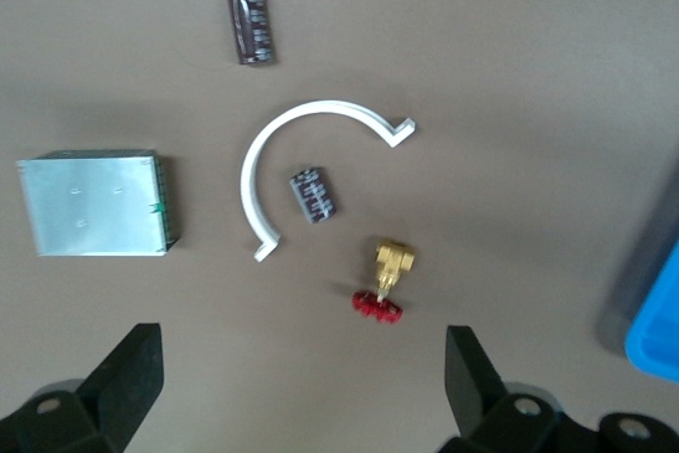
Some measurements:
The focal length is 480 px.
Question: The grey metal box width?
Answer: I'd estimate 13.6 cm.

